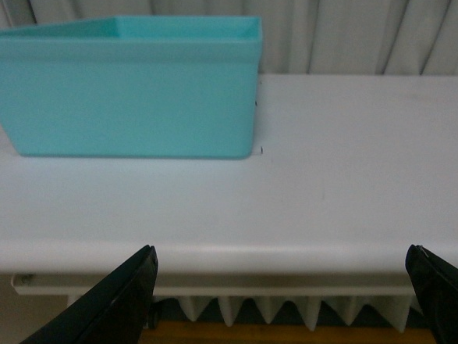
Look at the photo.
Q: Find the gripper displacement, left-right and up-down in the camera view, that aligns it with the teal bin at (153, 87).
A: 9.4 cm to the left, then 0.4 cm up.
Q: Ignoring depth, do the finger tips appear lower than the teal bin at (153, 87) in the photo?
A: Yes.
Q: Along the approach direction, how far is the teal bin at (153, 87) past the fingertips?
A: Approximately 20.4 cm.
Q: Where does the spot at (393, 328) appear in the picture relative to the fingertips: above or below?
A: Below.
